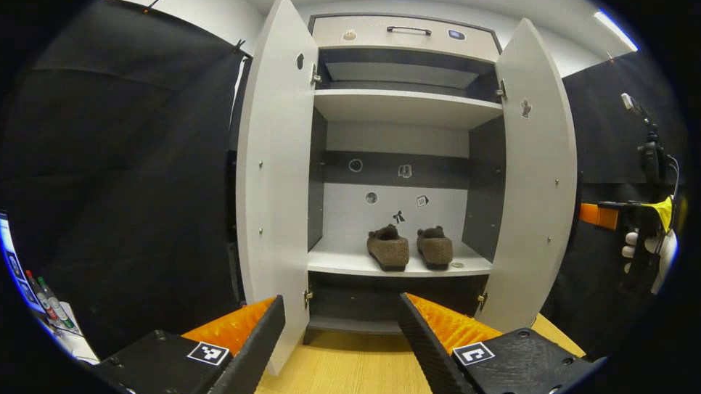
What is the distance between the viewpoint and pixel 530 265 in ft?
1.00

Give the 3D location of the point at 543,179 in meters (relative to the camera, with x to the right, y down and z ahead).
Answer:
(0.335, -0.034, 0.300)

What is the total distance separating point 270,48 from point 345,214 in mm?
583

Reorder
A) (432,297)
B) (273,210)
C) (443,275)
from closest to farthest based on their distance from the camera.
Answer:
1. (273,210)
2. (443,275)
3. (432,297)

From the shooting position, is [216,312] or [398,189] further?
[216,312]

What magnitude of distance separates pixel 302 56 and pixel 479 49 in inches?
17.24

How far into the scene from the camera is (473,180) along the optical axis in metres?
0.64

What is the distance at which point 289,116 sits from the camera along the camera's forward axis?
34.6cm

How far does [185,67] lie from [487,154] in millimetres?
1113

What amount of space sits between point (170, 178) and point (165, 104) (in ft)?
1.04

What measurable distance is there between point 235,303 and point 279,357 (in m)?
0.93

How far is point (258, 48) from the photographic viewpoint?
0.22 meters

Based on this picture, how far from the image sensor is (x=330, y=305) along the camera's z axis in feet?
1.90

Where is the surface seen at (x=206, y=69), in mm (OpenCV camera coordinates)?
(-617, -621, 706)

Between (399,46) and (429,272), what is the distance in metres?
0.60

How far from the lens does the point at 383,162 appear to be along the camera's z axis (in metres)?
0.71

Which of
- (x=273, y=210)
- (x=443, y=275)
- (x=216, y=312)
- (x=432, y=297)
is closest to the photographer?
(x=273, y=210)

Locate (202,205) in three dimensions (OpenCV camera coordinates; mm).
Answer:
(-628, 42, 839)

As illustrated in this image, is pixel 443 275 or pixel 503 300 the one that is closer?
pixel 503 300

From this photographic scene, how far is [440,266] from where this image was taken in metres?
0.48

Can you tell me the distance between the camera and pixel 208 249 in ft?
2.86

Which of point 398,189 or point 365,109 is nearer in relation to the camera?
point 365,109

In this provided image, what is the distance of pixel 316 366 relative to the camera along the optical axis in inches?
16.94
